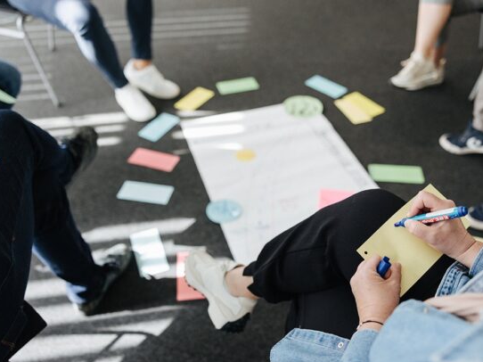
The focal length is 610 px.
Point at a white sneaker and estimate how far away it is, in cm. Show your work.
Pixel: (217, 292)
Edge pixels: (192, 252), (242, 329)
Apparent size = sqrt((242 - 192)**2 + (329 - 252)**2) = 92 px
True size ~ 22.9 cm
Distance = focal length * true size / apparent size = 610 * 22.9 / 92 = 151.8 cm
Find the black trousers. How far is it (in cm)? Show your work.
Pixel: (329, 264)
Edge pixels: (263, 298), (404, 203)
Apparent size = sqrt((404 - 263)**2 + (298 - 203)**2) = 170 px
True size ~ 34.3 cm
Distance = focal length * true size / apparent size = 610 * 34.3 / 170 = 123.1 cm
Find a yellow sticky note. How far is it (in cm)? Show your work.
Pixel: (403, 247)
Edge pixels: (402, 207), (405, 292)
Apparent size = sqrt((405 - 402)**2 + (292 - 207)**2) = 85 px
True size ~ 16.5 cm
Distance = focal length * true size / apparent size = 610 * 16.5 / 85 = 118.4 cm
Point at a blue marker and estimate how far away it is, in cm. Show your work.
Pixel: (437, 216)
Edge pixels: (394, 224), (467, 210)
Apparent size = sqrt((467 - 394)**2 + (224 - 210)**2) = 74 px
True size ~ 13.8 cm
Distance = focal length * true size / apparent size = 610 * 13.8 / 74 = 113.8 cm
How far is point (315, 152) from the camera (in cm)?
217.8
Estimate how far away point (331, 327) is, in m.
1.160
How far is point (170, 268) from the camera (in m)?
1.811
